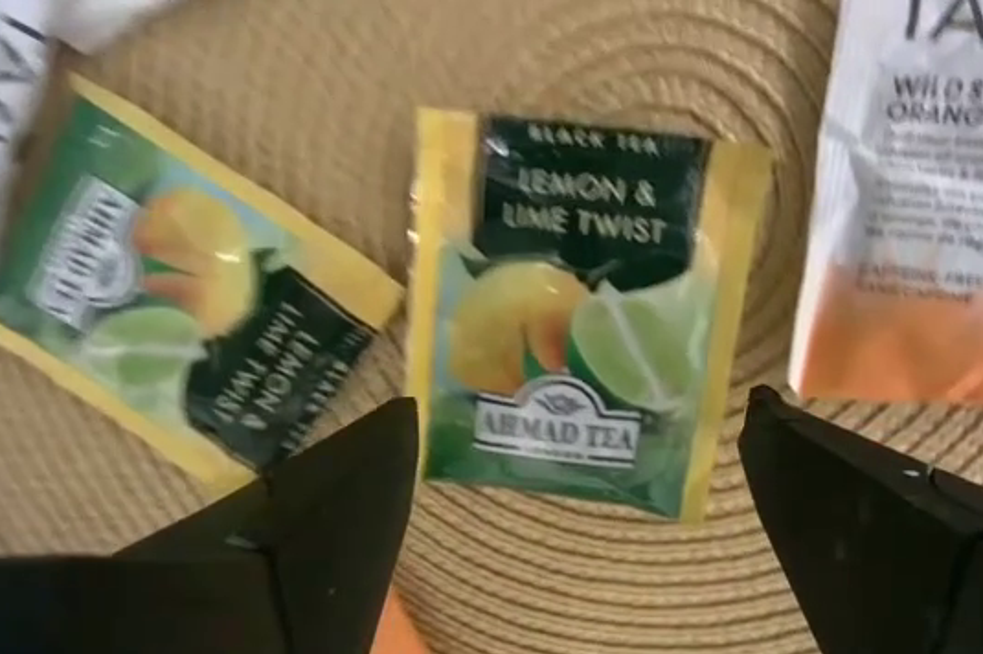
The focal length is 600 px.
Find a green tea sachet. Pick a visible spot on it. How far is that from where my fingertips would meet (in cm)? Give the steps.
Where the fingertips would meet: pixel (594, 430), depth ~ 10.9 cm
Green tea sachet: pixel (585, 221), depth ~ 11.8 cm
Ahead = object depth - fingertip depth = 11.8 - 10.9 = 0.9 cm
Right of the fingertips ~ -0.1 cm
Down from the fingertips ~ -4.0 cm
Distance = sqrt(ahead**2 + right**2 + down**2) = sqrt(0.9**2 + (-0.1)**2 + (-4.0)**2) = 4.1 cm
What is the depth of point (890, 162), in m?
0.113
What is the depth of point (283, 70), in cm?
12.8
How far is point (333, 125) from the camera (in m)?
0.129
